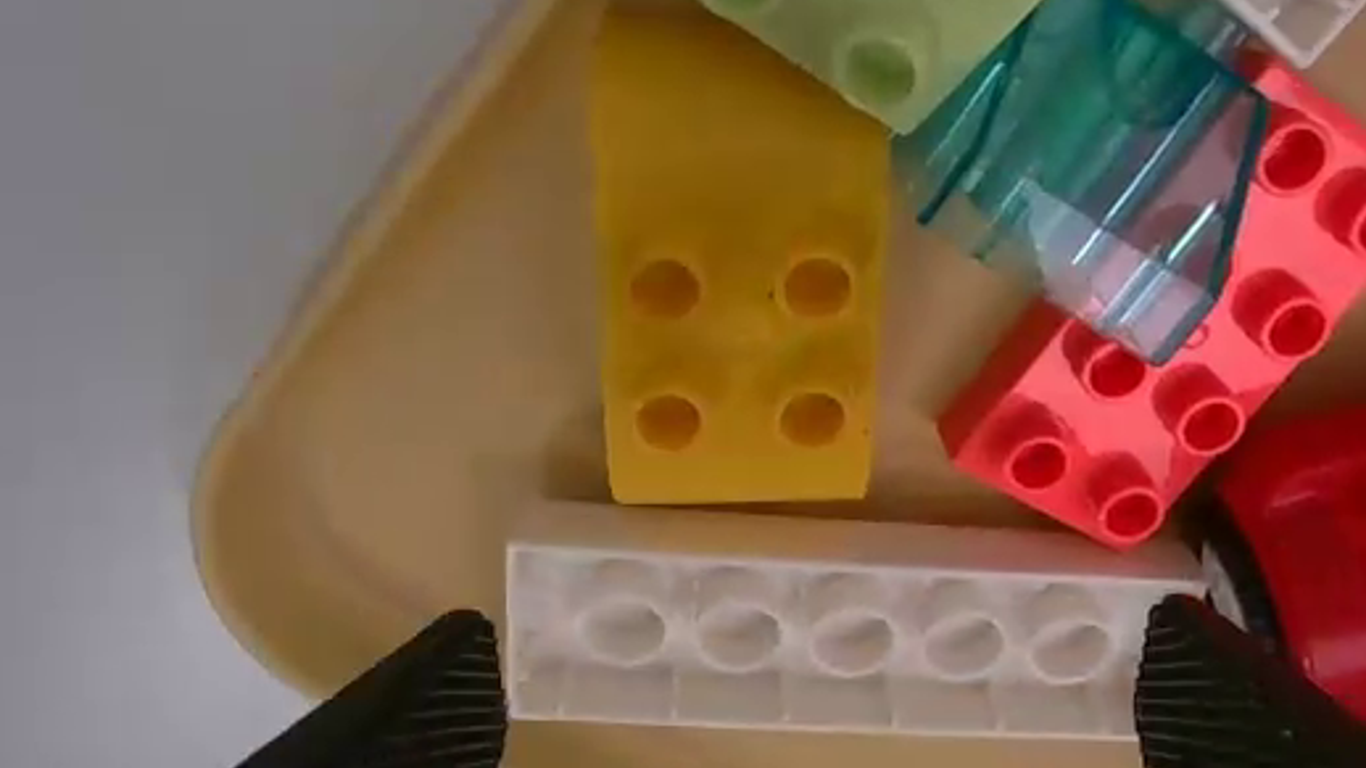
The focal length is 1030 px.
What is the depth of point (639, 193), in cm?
11.5
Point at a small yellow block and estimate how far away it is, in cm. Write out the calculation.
Pixel: (739, 178)
Edge pixels: (599, 259), (882, 259)
Apparent size = 882 - 599 = 283 px
True size ≈ 3.2 cm
Depth = focal length * true size / apparent size = 1030 * 3.2 / 283 = 11.6 cm
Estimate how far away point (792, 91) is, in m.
0.11
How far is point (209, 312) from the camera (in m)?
0.14
